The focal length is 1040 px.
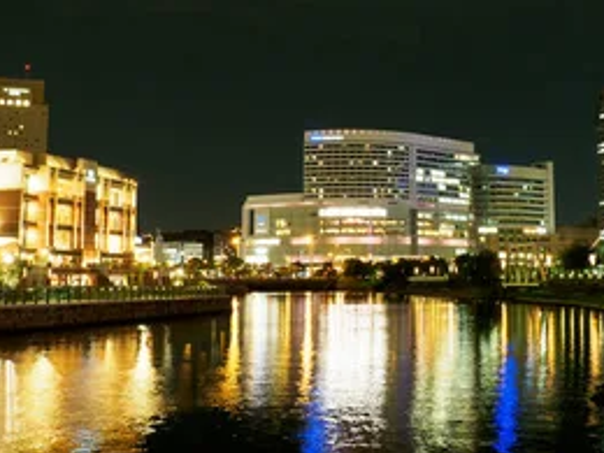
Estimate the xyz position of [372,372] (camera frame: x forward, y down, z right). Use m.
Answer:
(54.09, 7.47, 3.70)

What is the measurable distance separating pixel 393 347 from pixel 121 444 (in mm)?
39973

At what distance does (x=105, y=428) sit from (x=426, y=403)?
13.1 m

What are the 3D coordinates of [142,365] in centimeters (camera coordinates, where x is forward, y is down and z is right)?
(5826, 749, -854)

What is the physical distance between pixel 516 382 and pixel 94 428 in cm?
2206

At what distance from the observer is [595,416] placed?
37.9m

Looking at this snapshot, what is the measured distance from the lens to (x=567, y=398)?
142 feet

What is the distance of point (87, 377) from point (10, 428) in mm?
16411

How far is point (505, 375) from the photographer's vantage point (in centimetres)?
5291

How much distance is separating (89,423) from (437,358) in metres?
29.5

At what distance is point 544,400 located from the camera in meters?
42.7

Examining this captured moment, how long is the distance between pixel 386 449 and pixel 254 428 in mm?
6127

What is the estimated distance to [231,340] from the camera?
7905 centimetres

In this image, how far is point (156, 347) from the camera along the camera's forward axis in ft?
234

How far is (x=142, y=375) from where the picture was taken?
175 feet

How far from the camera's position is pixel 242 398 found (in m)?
44.3

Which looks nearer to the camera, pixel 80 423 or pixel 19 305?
pixel 80 423

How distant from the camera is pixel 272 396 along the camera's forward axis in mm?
45035

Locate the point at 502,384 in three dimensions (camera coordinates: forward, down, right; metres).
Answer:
(48.82, 7.37, 9.43)
